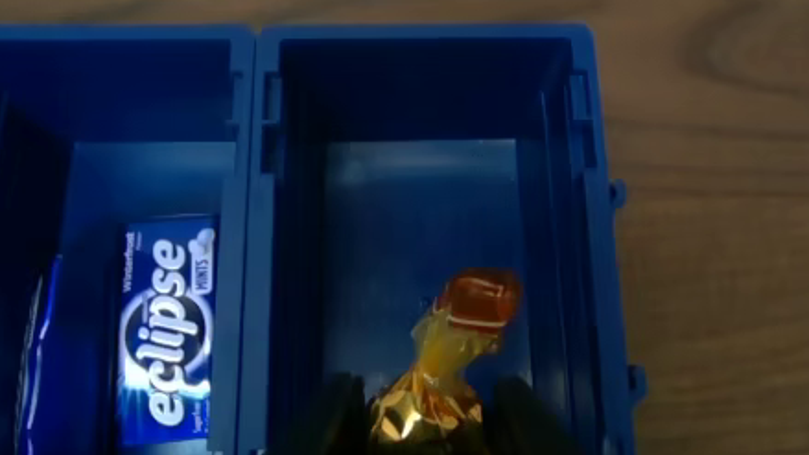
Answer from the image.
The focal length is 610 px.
fingertip closer (the blue tray near column 422, row 41 or the blue mint pack near column 157, row 338): the blue tray
fingertip-to-gold-wrapped candy near column 443, row 380 lateral offset: right 1mm
